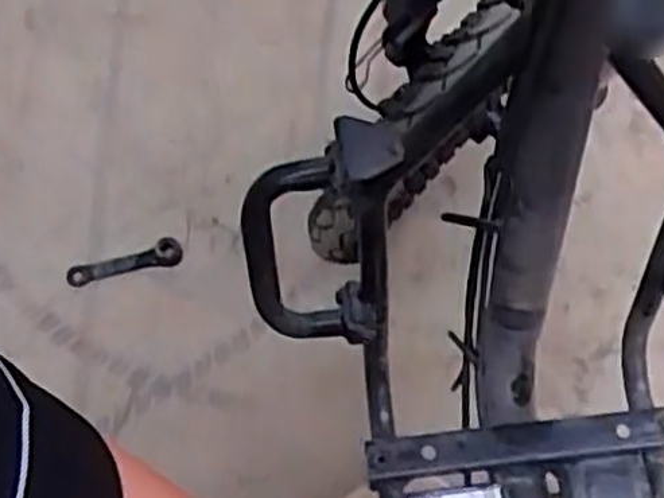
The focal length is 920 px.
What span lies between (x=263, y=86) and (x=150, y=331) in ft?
1.061

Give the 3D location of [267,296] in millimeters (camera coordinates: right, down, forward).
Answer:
(-42, 31, 597)

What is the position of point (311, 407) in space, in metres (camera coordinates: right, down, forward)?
(-0.020, 0.156, 0.907)

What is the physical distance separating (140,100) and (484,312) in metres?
0.571

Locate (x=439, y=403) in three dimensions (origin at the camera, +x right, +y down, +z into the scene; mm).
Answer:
(113, 161, 963)

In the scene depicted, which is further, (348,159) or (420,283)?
(420,283)

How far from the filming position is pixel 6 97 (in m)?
1.056

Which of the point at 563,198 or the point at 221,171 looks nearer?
the point at 563,198

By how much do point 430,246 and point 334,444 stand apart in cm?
26.0

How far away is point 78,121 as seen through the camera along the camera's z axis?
3.417ft

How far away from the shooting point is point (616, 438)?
66.1 centimetres

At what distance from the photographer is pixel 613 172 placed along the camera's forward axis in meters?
1.016

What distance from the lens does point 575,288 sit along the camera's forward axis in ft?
3.255

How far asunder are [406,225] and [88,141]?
0.370 meters

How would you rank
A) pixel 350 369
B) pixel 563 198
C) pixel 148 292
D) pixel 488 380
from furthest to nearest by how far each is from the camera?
pixel 148 292 → pixel 350 369 → pixel 488 380 → pixel 563 198

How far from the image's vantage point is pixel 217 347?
0.954m

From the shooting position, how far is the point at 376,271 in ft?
1.962

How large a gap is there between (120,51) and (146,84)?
57mm

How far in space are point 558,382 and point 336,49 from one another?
459mm

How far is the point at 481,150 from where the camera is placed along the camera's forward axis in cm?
98.4

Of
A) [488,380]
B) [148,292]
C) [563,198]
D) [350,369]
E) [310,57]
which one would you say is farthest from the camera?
[310,57]

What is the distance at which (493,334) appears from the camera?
2.161 feet

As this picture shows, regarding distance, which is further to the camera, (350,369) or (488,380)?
(350,369)
